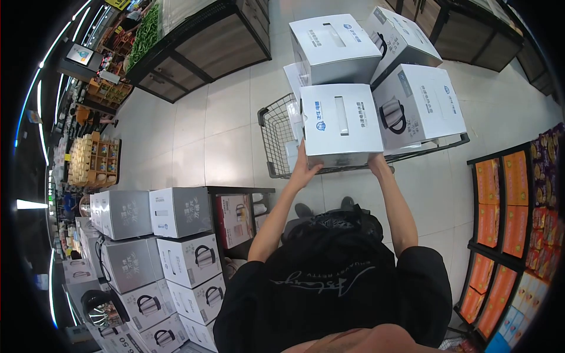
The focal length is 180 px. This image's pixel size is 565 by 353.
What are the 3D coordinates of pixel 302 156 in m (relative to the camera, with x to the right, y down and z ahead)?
(0.029, -0.065, 0.551)

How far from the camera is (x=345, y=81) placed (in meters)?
0.420

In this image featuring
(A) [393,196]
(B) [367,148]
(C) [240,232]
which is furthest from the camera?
(C) [240,232]

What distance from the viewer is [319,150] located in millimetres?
398

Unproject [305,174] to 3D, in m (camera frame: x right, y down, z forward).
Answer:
(0.035, -0.010, 0.539)

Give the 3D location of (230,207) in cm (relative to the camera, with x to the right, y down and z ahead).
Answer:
(-33.1, 15.8, 91.3)

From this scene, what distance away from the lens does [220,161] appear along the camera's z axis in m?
1.840

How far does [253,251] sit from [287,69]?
1.957 feet

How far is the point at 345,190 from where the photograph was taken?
1487 millimetres

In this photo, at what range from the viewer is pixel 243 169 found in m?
1.732

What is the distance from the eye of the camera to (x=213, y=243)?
691 mm

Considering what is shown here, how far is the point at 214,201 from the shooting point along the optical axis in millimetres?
773

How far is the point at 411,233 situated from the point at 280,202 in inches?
14.95

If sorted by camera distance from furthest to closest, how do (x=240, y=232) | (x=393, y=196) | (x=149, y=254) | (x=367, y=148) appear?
(x=240, y=232), (x=149, y=254), (x=393, y=196), (x=367, y=148)

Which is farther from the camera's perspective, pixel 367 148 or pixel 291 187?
pixel 291 187

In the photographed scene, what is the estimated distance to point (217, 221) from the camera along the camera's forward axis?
2.564 ft

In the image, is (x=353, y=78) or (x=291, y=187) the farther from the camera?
(x=291, y=187)

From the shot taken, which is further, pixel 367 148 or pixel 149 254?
pixel 149 254

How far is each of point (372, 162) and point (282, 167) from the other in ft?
1.889

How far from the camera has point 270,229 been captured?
477 millimetres

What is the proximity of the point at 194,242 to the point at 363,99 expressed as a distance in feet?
2.406

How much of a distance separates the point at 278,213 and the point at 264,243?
0.319 feet

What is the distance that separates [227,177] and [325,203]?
1010 mm
